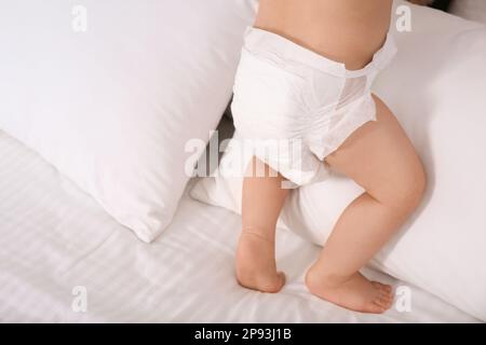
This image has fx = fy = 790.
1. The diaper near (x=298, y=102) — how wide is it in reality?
220 mm
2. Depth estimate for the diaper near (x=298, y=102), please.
1002 mm
